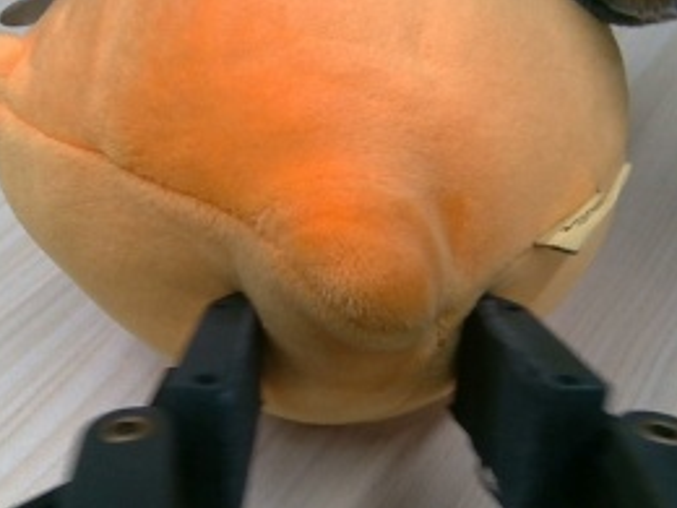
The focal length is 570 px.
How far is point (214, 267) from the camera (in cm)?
9.1
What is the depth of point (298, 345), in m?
0.09
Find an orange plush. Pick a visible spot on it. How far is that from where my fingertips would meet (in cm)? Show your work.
Where the fingertips would meet: at (363, 347), depth ≈ 11.4 cm
Orange plush: at (324, 155), depth ≈ 8.1 cm
Forward = object depth - fingertip depth = 8.1 - 11.4 = -3.3 cm
Right of the fingertips ≈ -0.8 cm
Down from the fingertips ≈ -3.0 cm
Total distance = √(forward² + right² + down²) = √((-3.3)² + (-0.8)² + (-3.0)²) = 4.5 cm
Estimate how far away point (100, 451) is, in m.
0.06
